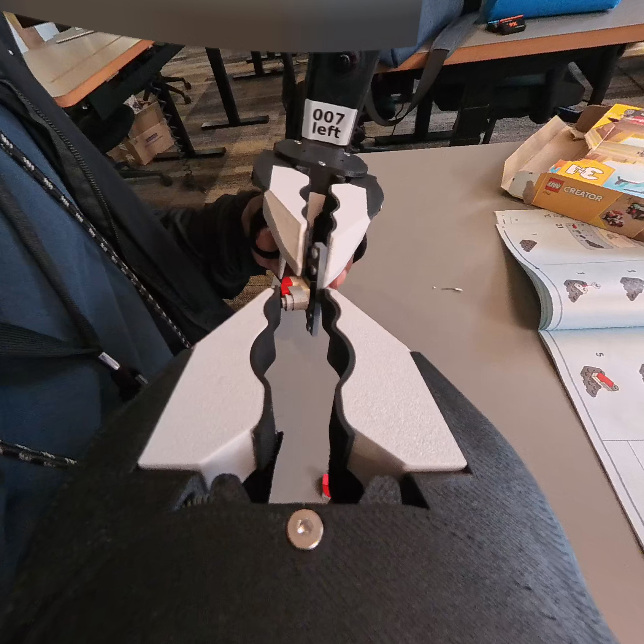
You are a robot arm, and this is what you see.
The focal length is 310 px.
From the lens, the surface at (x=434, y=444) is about 7.1 centimeters away.
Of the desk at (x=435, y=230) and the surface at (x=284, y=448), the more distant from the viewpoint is the desk at (x=435, y=230).
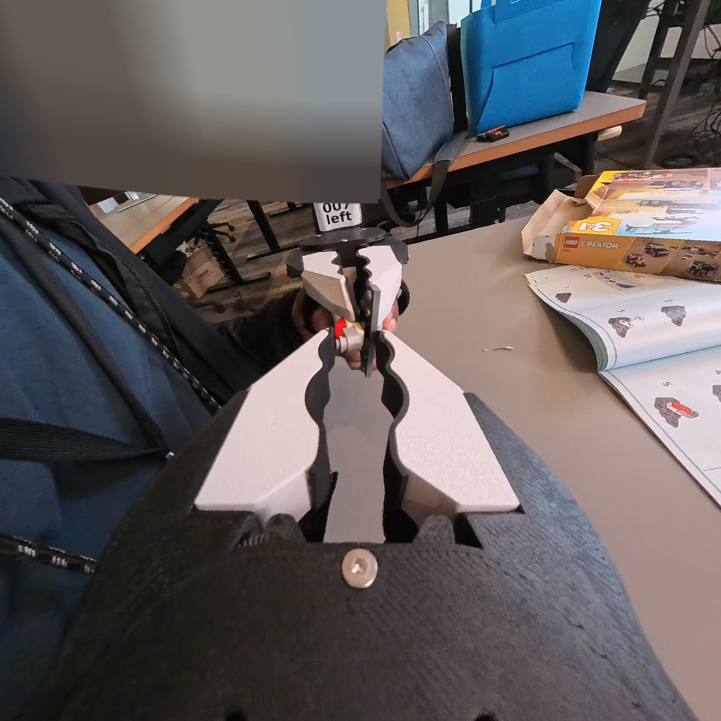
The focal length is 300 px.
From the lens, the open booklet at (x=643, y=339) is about 27.0 centimeters away.
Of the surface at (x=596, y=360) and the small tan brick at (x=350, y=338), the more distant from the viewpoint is the surface at (x=596, y=360).
